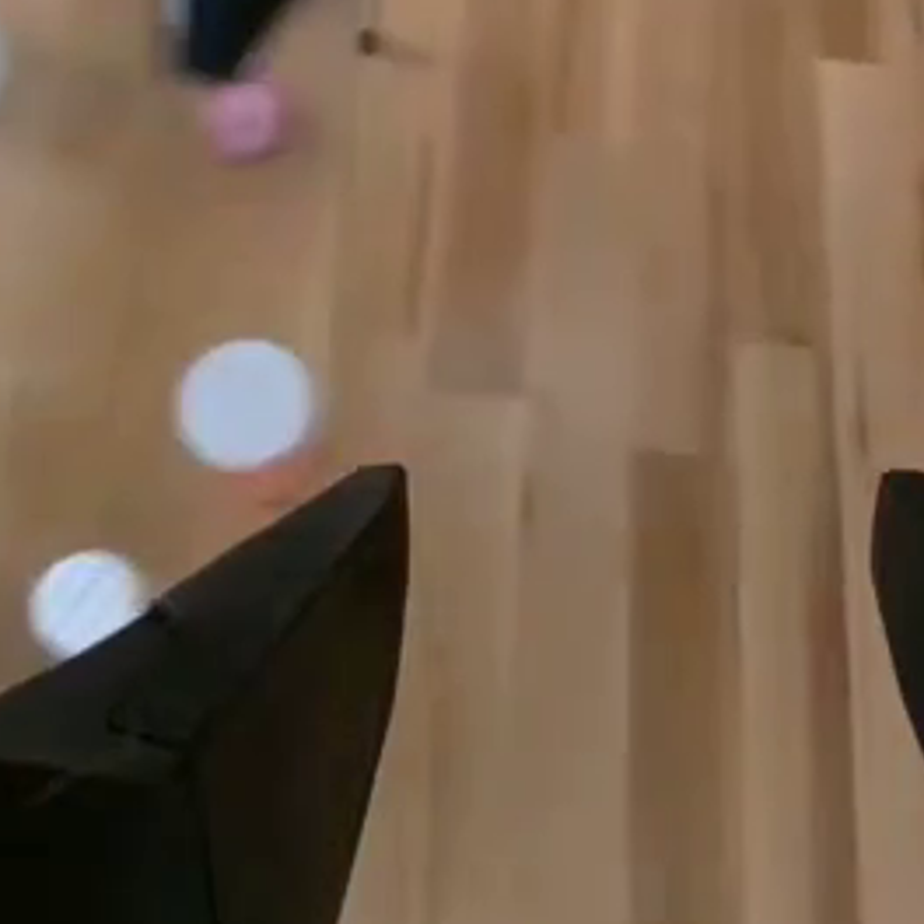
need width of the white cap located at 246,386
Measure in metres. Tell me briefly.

Probably around 0.027 metres.

